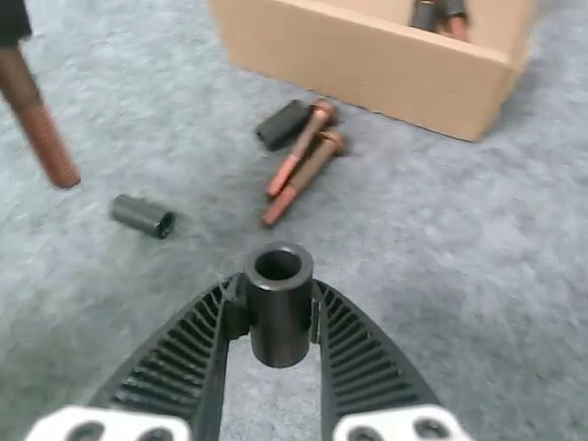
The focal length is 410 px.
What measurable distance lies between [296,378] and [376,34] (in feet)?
0.612

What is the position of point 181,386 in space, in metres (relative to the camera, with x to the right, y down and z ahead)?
(-0.025, 0.034, 0.085)

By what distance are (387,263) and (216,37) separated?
0.724 ft

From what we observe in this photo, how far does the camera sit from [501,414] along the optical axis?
19.9cm

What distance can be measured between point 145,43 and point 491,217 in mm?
282

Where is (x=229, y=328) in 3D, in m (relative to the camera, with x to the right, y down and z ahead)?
(-0.020, 0.030, 0.115)

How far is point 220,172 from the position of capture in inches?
10.59

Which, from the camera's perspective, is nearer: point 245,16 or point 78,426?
point 78,426

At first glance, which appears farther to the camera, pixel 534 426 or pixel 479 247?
pixel 479 247

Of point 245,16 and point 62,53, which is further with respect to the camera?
point 62,53

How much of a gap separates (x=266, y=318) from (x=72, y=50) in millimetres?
317

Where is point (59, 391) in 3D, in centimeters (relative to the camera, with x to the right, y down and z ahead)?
(-12.8, 9.0, 21.7)

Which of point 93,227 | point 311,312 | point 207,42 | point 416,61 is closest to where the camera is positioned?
point 311,312

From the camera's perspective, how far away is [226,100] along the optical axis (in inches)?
11.60

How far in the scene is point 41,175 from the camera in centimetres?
27.8

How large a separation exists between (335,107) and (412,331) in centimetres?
15.5

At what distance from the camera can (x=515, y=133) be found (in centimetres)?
26.6

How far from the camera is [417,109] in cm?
25.9

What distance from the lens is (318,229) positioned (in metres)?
0.247

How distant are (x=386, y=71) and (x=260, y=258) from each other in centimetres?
17.2

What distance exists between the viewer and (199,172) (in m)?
0.270

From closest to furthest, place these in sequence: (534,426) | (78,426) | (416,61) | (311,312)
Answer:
(78,426) → (311,312) → (534,426) → (416,61)

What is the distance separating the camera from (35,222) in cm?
26.2
